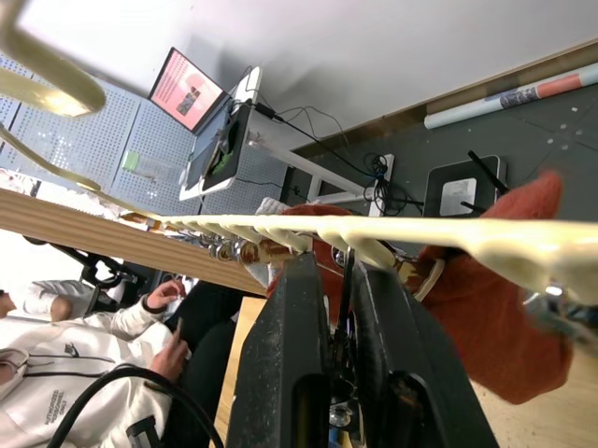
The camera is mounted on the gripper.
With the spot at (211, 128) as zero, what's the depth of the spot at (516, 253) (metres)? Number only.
-1.323
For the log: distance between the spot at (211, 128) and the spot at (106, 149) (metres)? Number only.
0.552
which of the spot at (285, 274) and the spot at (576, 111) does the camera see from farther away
spot at (576, 111)
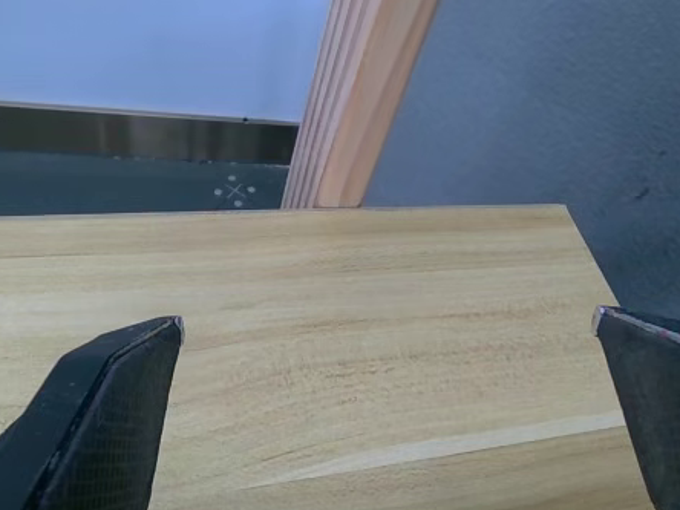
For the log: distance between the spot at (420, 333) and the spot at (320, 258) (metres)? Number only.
0.051
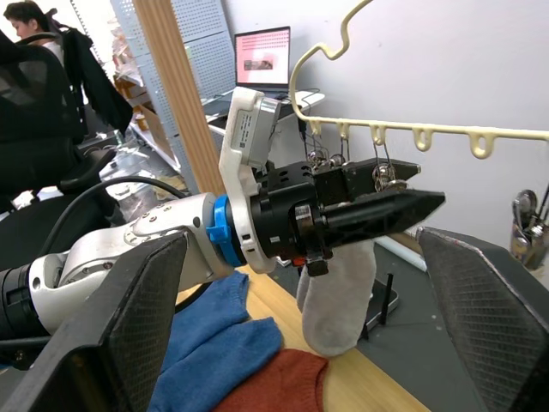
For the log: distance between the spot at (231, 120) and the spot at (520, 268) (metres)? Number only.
0.165
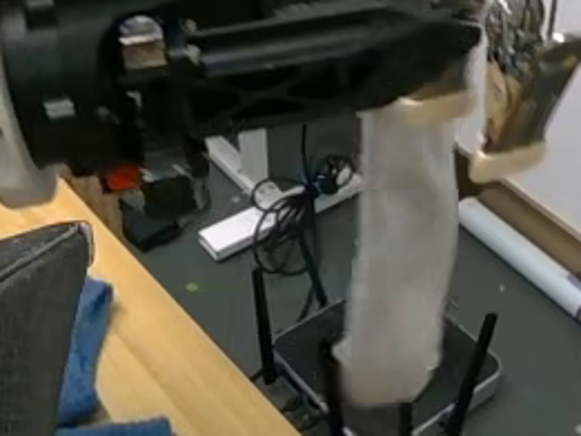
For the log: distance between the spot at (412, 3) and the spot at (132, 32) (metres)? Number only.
0.067
